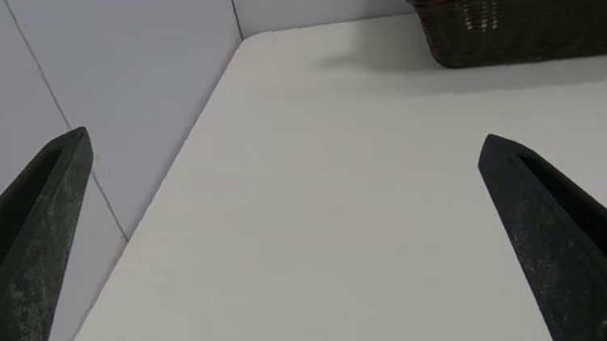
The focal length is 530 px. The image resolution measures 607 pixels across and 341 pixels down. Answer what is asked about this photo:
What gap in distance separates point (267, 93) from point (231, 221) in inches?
8.00

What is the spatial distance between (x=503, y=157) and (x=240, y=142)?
0.41 m

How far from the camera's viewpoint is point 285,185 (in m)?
0.45

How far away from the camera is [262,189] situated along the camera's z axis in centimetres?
44.5

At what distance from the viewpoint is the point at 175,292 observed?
0.37 m

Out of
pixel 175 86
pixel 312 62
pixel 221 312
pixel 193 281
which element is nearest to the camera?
pixel 221 312

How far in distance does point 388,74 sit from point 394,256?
0.26m

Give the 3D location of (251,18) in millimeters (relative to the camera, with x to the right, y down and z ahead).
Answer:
(-73, -211, 720)

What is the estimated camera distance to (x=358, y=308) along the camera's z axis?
0.33 meters

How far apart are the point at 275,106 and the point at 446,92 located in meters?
0.17

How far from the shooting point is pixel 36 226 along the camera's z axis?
83 millimetres

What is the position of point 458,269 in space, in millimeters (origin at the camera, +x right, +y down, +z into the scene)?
(97, 63, 346)

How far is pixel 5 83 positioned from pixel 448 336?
299mm

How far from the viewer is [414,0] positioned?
485mm

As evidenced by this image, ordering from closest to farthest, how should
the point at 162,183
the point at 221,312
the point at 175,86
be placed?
the point at 221,312
the point at 162,183
the point at 175,86

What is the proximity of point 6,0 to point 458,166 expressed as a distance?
1.118 feet

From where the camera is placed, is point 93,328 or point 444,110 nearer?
point 93,328

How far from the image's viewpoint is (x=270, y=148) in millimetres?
492

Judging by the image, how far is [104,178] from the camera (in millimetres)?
397

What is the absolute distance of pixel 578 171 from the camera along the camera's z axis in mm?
397

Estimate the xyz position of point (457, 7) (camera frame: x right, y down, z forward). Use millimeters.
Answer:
(137, -146, 485)

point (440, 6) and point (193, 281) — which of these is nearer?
point (193, 281)

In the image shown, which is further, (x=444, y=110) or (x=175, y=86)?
(x=175, y=86)
